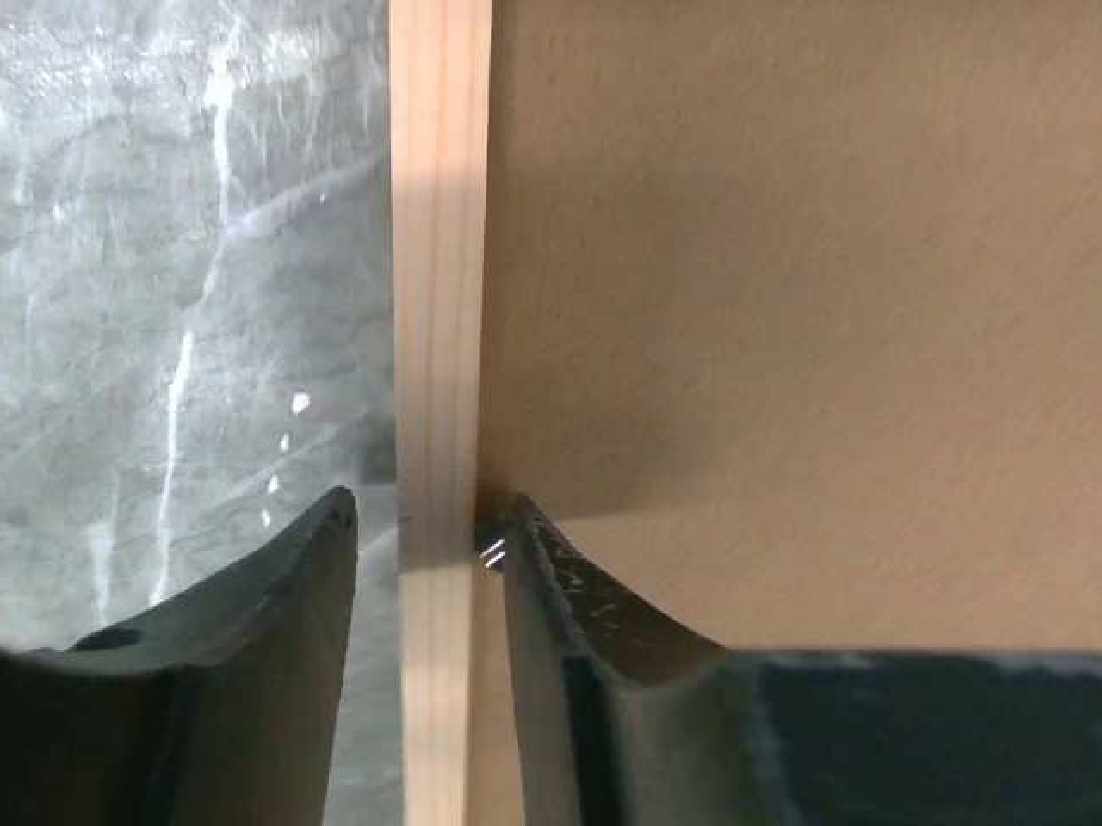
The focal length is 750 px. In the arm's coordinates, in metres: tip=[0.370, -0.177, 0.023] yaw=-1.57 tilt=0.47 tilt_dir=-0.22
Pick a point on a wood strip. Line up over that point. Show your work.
Wood strip: pixel (434, 455)
Where the gripper would land: (430, 498)
Error right in the picture ≈ 0.001 m
Error up in the picture ≈ 0.010 m
Picture right, in the arm's axes = (cos(yaw), sin(yaw)) = (cos(-1.57), sin(-1.57)) = (0.001, -1.000)
Picture up, in the arm's axes = (-sin(yaw), cos(yaw)) = (1.000, 0.001)
Move = error right × picture right + error up × picture up = 0.001 × (0.001, -1.000) + 0.010 × (1.000, 0.001) = (0.010, -0.001) m
Goal = tip + move = (0.370, -0.177) + (0.010, -0.001) = (0.380, -0.178) m
Length of the move = √(0.010² + (-0.001)²) = 0.010 m
Lined up to begin with (within 0.02 m)? 0.010 < 0.02, so yes
